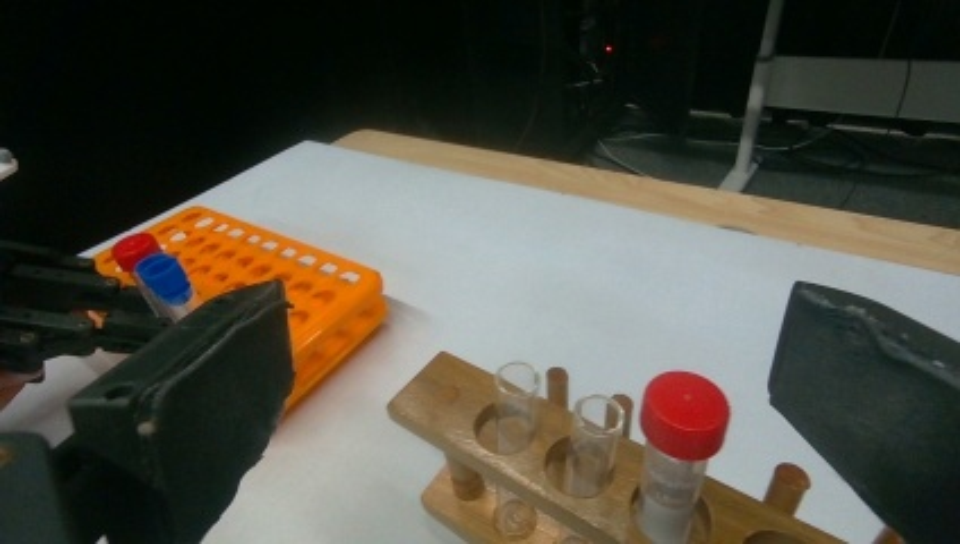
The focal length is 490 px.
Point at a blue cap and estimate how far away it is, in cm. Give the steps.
Position in the image: (157, 270)
Opposite edges: (147, 258), (187, 298)
Apparent span = sqrt((187 - 147)^2 + (298 - 258)^2) = 57 px
Physical span ≈ 2.8 cm
Distance = focal length * physical span / apparent span = 490 * 2.8 / 57 = 24.1 cm
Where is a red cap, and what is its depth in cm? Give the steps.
Position in the image: (684, 411)
Opposite edges: (684, 372), (684, 459)
Apparent span = 459 - 372 = 87 px
Physical span ≈ 2.2 cm
Distance = focal length * physical span / apparent span = 490 * 2.2 / 87 = 12.4 cm
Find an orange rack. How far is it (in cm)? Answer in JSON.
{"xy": [232, 255], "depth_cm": 37.9}
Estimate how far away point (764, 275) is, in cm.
34.9
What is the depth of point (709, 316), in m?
0.324
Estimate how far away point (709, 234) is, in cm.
39.5
